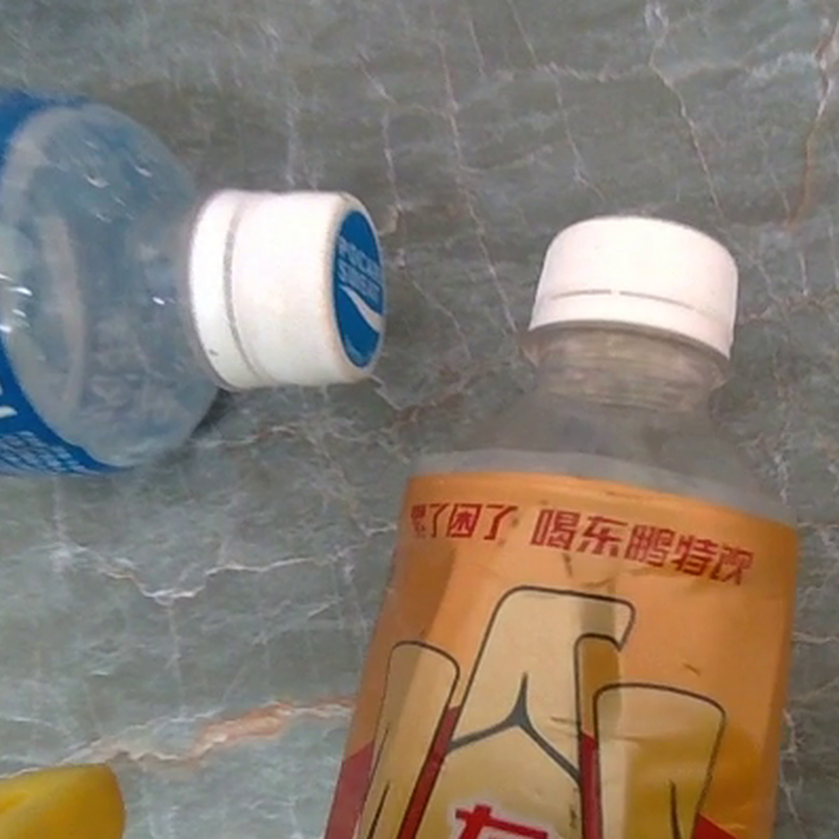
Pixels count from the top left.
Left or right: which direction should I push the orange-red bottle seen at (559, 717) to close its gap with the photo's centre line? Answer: left
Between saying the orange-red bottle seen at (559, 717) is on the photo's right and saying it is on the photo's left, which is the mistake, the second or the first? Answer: the second
